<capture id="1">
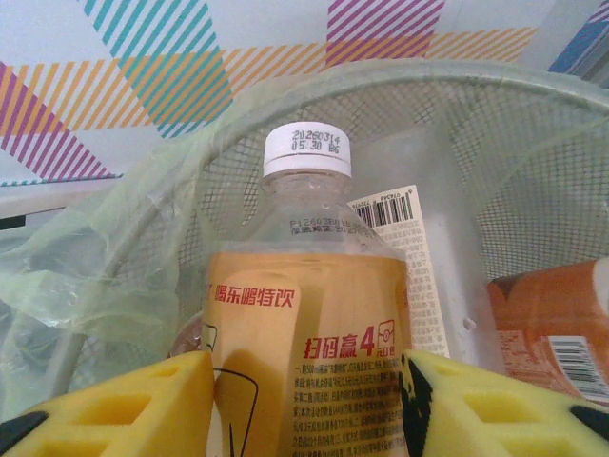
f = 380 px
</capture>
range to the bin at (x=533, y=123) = 0.171 metres
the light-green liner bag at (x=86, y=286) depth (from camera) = 0.119 metres
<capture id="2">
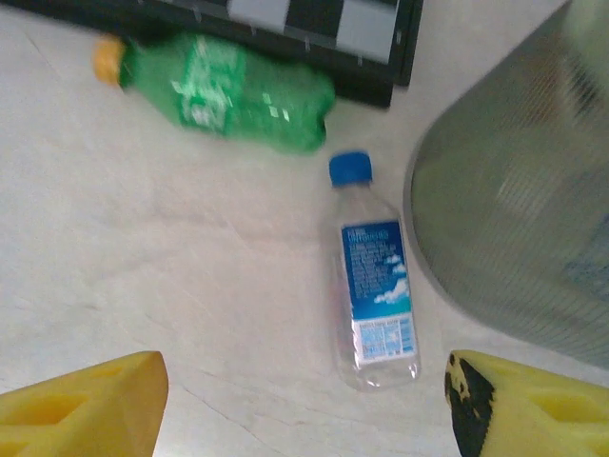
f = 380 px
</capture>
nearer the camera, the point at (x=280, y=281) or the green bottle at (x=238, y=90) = the green bottle at (x=238, y=90)
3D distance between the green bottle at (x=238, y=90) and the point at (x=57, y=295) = 0.192 metres
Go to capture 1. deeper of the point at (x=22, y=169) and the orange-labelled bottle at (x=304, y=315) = the point at (x=22, y=169)
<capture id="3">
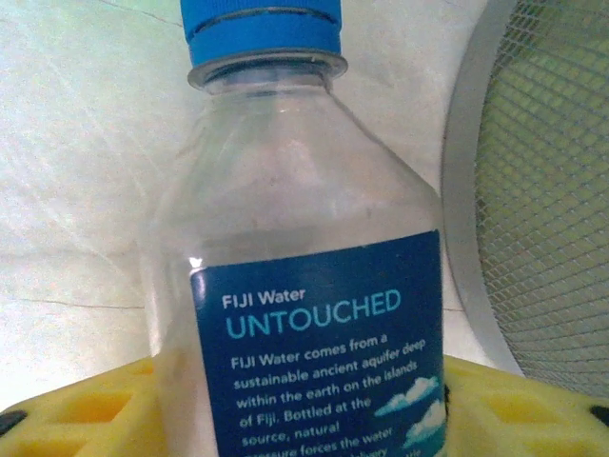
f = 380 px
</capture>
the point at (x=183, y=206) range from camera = 0.061 metres
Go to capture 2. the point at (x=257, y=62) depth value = 0.250 metres
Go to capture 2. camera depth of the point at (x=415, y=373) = 0.254 metres
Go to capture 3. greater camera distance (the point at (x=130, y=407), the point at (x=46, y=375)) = the point at (x=46, y=375)
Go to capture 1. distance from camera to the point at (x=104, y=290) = 0.120 metres
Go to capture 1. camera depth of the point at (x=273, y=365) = 0.086 metres
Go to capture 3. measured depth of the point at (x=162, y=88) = 0.096 metres
